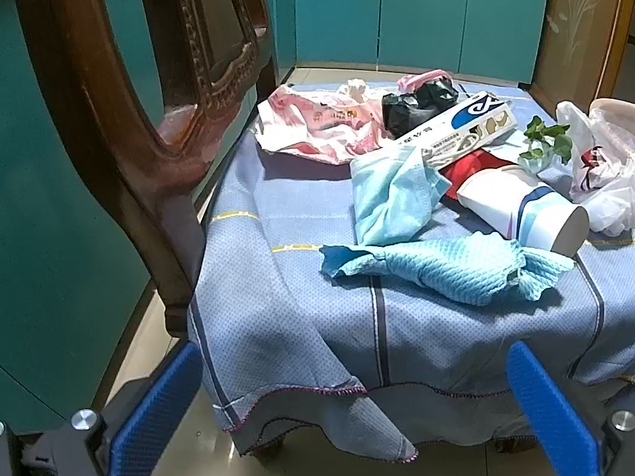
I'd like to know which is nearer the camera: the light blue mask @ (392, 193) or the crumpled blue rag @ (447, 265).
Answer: the crumpled blue rag
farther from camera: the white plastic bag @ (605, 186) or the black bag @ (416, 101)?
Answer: the black bag
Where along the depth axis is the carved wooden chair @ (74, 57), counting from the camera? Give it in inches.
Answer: 4.5 inches
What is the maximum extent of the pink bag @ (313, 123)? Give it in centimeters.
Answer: 14.1 centimeters
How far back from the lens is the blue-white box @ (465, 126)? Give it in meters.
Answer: 0.317 meters
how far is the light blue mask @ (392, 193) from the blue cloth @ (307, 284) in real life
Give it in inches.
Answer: 3.7 inches
